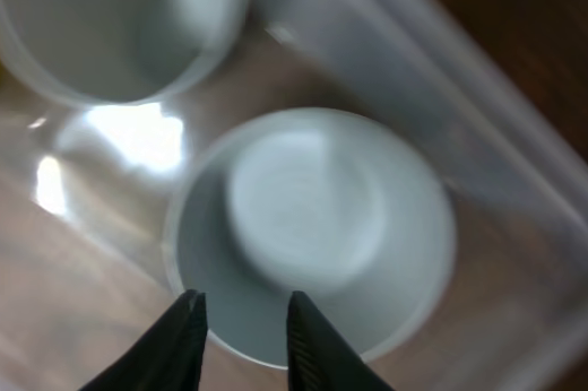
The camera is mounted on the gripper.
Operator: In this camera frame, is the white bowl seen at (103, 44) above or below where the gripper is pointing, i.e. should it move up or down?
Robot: up
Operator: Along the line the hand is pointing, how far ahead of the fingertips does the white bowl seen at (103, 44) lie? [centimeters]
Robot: approximately 13.4 cm
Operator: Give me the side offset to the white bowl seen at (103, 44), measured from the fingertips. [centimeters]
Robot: 7.4 cm to the left
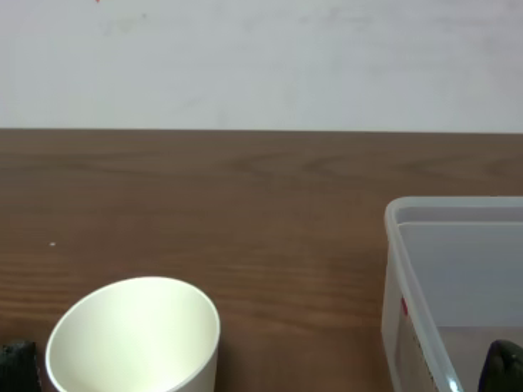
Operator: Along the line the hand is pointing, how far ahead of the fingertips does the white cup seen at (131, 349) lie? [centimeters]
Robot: approximately 11.6 cm
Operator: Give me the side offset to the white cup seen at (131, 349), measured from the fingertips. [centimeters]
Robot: 6.5 cm to the left
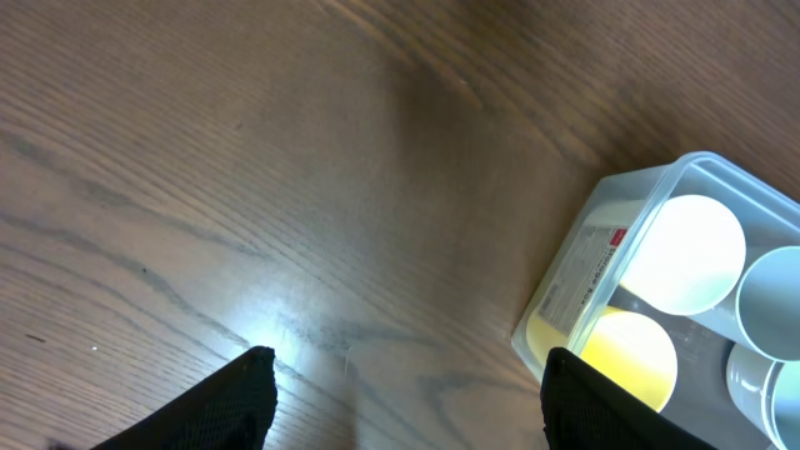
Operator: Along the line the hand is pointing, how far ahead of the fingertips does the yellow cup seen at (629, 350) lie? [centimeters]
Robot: approximately 12.4 cm
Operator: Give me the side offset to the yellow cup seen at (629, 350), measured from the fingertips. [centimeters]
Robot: 14.4 cm to the right
